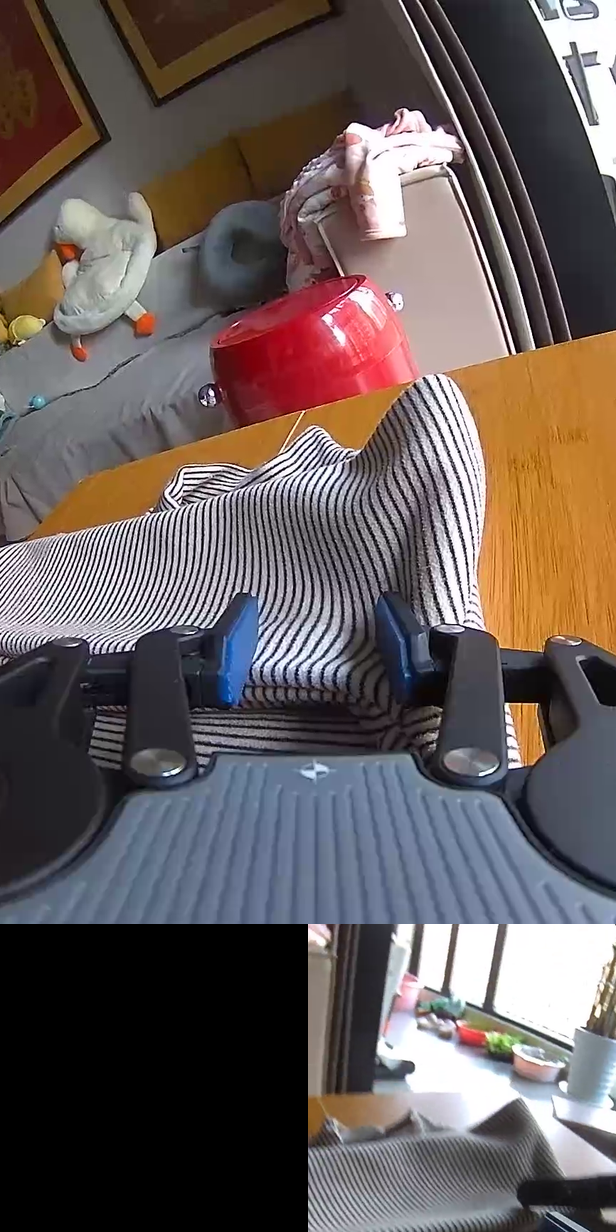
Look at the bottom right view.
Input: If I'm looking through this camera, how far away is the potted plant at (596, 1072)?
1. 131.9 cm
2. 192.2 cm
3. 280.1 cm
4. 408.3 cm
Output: 2.
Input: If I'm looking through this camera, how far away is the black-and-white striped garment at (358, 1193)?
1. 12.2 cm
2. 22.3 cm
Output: 2.
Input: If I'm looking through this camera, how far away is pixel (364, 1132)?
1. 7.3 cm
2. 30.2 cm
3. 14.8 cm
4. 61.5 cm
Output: 2.
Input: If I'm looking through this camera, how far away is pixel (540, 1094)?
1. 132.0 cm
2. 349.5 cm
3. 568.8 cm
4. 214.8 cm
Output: 4.
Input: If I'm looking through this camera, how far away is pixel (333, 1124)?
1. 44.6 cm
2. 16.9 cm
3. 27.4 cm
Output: 3.
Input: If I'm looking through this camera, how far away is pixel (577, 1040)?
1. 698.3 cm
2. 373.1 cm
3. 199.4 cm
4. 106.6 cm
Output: 3.
